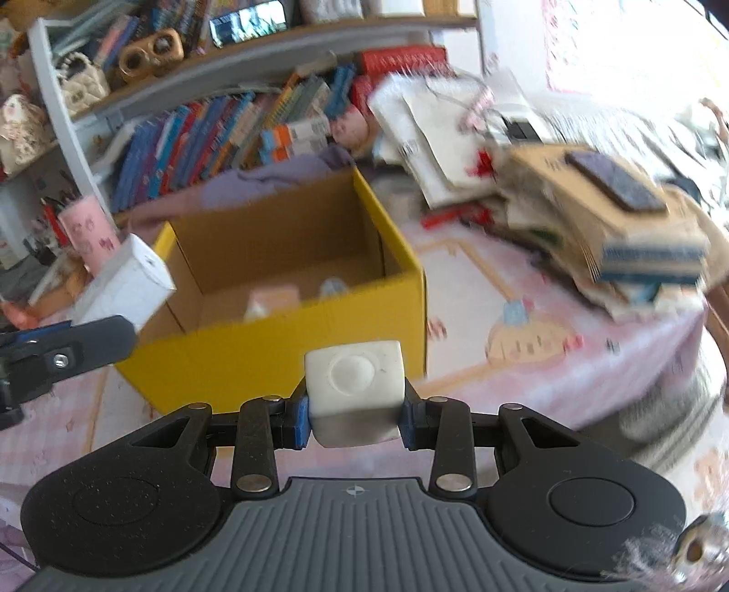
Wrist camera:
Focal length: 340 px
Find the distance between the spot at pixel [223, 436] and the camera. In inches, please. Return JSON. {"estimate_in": 3.3}
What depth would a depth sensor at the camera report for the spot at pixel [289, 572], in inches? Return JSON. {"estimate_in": 1.5}
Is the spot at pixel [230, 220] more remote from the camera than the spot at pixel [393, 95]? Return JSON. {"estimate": false}
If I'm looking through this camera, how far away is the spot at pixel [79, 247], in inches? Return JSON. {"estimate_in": 18.5}
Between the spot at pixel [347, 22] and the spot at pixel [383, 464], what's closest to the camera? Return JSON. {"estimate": "spot at pixel [383, 464]"}
